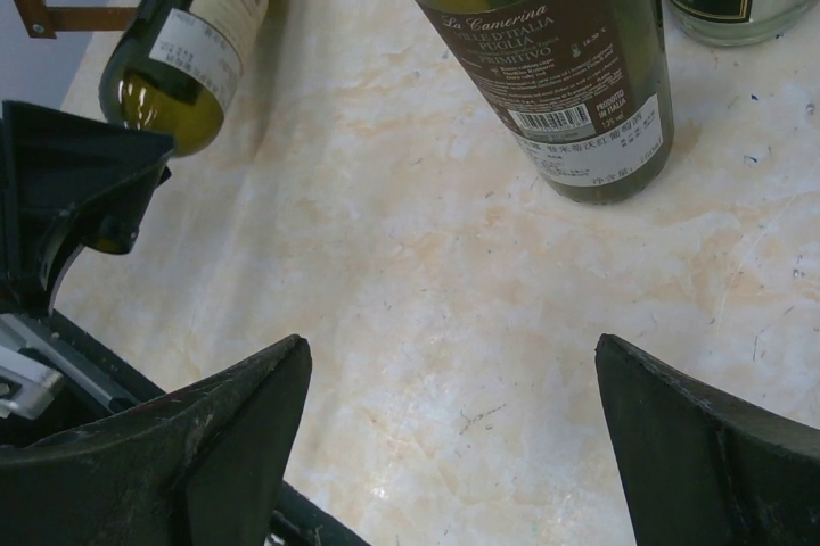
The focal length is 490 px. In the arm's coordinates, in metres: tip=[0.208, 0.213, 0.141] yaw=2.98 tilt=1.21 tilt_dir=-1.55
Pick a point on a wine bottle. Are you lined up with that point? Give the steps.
Wine bottle: pixel (172, 73)
Spot straight below the gripper: (560, 381)
Gap right in the image ≈ -0.217 m
Gap up in the image ≈ 0.193 m
Image right, in the arm's axes = (cos(yaw), sin(yaw)) = (cos(2.98), sin(2.98)) = (-0.987, 0.161)
Image up, in the arm's axes = (-sin(yaw), cos(yaw)) = (-0.161, -0.987)
Move = gap right * image right + gap up * image up = -0.217 * (-0.987, 0.161) + 0.193 * (-0.161, -0.987) = (0.183, -0.225) m
Goal = tip + move = (0.208, 0.213) + (0.183, -0.225) = (0.391, -0.012) m
Distance to move = sqrt(0.183^2 + (-0.225)^2) = 0.290 m
Lined up (within 0.02 m)? 0.290 >= 0.02, so no
